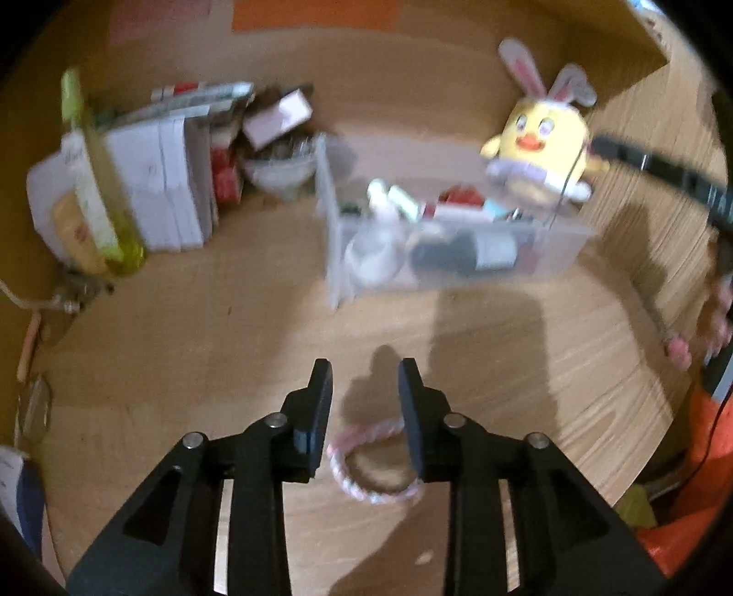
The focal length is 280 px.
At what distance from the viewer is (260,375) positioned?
0.559 feet

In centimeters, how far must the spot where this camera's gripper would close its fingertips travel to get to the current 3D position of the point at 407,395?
3.7

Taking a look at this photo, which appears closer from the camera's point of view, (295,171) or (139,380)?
(139,380)

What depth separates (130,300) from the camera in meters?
0.194

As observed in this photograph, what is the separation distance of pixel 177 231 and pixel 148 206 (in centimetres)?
4.2

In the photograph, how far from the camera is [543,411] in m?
0.165

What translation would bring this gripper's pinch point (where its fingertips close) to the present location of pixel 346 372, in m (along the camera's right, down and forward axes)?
(-0.012, 0.014, 0.049)

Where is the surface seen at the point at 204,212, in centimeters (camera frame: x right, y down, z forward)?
(-15.9, -8.2, 23.6)

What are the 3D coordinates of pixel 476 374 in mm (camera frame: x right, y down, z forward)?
(79, 56, 185)

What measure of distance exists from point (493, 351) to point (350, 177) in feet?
0.753

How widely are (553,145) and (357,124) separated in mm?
279

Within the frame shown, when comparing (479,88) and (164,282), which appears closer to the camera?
(164,282)

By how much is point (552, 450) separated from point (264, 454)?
0.259 ft

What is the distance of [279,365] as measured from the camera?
17.7 centimetres

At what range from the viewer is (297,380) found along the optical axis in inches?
6.75

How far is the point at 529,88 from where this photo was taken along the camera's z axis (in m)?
0.297

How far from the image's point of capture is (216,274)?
0.224 m

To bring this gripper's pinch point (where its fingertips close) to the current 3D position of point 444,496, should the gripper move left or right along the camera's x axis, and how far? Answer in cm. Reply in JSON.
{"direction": "right", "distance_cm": 4.6}

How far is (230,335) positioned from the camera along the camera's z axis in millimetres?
187

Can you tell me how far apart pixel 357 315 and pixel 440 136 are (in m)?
0.344

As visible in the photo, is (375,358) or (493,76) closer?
(375,358)

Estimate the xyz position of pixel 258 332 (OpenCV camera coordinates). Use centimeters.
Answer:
(-7.8, 2.6, 19.2)

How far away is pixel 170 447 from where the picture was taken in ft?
0.414

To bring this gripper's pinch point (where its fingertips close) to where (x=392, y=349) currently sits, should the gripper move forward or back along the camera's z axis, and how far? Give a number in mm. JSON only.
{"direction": "forward", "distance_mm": 63}

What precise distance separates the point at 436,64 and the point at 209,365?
0.448 metres

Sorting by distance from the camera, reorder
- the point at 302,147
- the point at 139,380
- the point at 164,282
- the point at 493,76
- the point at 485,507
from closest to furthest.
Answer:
the point at 485,507 < the point at 139,380 < the point at 164,282 < the point at 302,147 < the point at 493,76

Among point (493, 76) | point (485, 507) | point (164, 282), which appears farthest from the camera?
point (493, 76)
